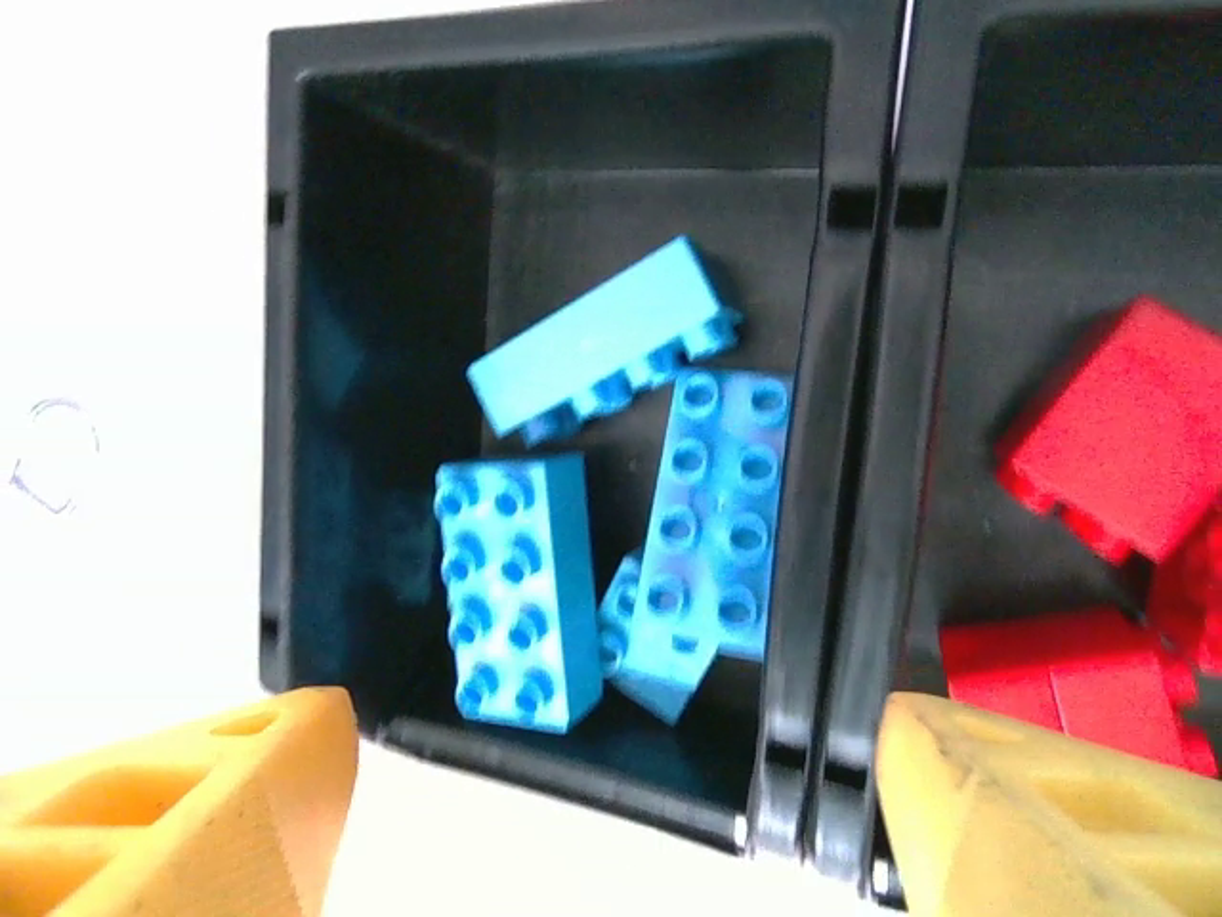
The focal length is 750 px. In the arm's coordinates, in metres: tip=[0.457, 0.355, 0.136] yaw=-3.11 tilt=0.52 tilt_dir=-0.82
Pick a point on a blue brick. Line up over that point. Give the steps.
Blue brick: pixel (516, 526)
Spot straight below the gripper: (733, 591)
Gap right in the picture: about -0.052 m
Gap up in the picture: about 0.011 m
Picture right, in the arm's axes = (cos(yaw), sin(yaw)) = (cos(-3.11), sin(-3.11)) = (-1.000, -0.032)
Picture up, in the arm's axes = (-sin(yaw), cos(yaw)) = (0.032, -1.000)
Move = gap right * picture right + gap up * picture up = -0.052 * (-1.000, -0.032) + 0.011 * (0.032, -1.000) = (0.052, -0.009) m
Target = tip + move = (0.457, 0.355) + (0.052, -0.009) = (0.509, 0.346) m
Distance to move = sqrt(0.052^2 + (-0.009)^2) = 0.053 m
Lined up before the move (within 0.02 m)? 0.053 >= 0.02, so no
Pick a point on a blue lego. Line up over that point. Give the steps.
Blue lego: pixel (625, 335)
Spot straight below the gripper: (733, 591)
Gap right in the picture: about -0.027 m
Gap up in the picture: about 0.055 m
Picture right, in the arm's axes = (cos(yaw), sin(yaw)) = (cos(-3.11), sin(-3.11)) = (-1.000, -0.032)
Picture up, in the arm's axes = (-sin(yaw), cos(yaw)) = (0.032, -1.000)
Move = gap right * picture right + gap up * picture up = -0.027 * (-1.000, -0.032) + 0.055 * (0.032, -1.000) = (0.029, -0.054) m
Target = tip + move = (0.457, 0.355) + (0.029, -0.054) = (0.486, 0.301) m
Distance to move = sqrt(0.029^2 + (-0.054)^2) = 0.061 m
Lined up before the move (within 0.02 m)? 0.061 >= 0.02, so no
